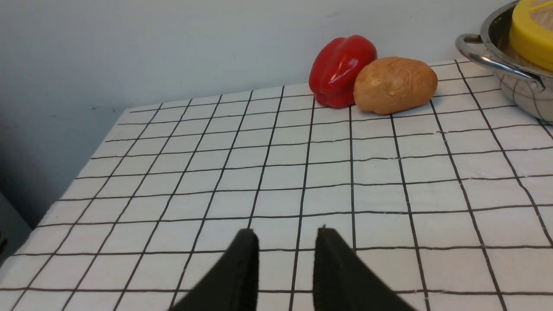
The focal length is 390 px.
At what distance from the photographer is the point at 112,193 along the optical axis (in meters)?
0.44

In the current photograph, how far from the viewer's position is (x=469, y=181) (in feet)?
1.16

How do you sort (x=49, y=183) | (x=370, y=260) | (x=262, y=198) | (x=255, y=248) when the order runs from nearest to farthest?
(x=255, y=248) < (x=370, y=260) < (x=262, y=198) < (x=49, y=183)

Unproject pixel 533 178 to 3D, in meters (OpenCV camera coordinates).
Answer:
(0.222, 0.015, 0.341)

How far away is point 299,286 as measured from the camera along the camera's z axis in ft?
0.98

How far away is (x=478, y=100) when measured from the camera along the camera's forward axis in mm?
451

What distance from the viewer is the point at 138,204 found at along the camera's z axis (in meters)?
0.42

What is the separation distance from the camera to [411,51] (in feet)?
1.84

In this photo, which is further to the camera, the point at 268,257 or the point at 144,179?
the point at 144,179

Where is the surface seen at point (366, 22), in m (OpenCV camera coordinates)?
(0.122, -0.191, 0.543)

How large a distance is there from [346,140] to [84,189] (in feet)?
1.01

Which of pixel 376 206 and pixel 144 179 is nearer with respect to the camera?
pixel 376 206

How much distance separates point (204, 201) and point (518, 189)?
288 mm

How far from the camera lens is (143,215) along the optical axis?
40.0 centimetres

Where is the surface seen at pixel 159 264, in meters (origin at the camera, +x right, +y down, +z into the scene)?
(-0.104, 0.091, 0.342)

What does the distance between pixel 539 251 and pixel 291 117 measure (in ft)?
1.00

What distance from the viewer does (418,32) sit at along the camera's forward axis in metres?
0.54

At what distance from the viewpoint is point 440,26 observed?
535mm

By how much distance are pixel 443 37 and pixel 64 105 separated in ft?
2.03

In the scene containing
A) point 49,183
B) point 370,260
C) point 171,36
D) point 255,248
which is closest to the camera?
point 255,248

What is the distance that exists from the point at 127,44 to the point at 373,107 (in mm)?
390

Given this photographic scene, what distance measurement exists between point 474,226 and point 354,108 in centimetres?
22.3

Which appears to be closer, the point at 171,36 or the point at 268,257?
the point at 268,257
